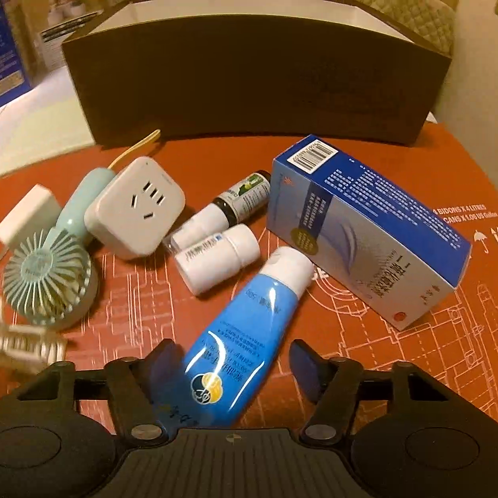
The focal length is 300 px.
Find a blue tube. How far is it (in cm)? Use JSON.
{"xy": [226, 367], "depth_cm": 14.0}
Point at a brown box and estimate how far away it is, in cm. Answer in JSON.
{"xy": [186, 69], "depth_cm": 19.1}
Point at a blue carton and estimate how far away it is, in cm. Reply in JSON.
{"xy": [363, 230], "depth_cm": 13.9}
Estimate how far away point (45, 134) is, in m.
0.275
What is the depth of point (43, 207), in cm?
17.5
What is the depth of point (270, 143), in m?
0.255
